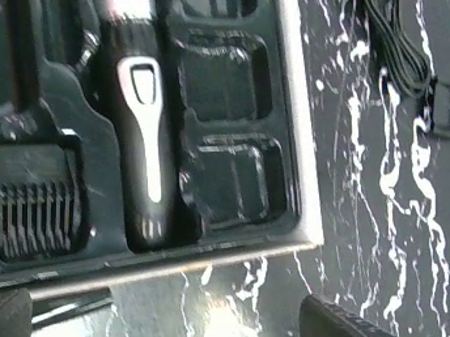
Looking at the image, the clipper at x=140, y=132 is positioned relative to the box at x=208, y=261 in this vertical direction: up.
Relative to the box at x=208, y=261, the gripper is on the left.
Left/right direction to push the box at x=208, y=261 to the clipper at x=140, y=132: left.
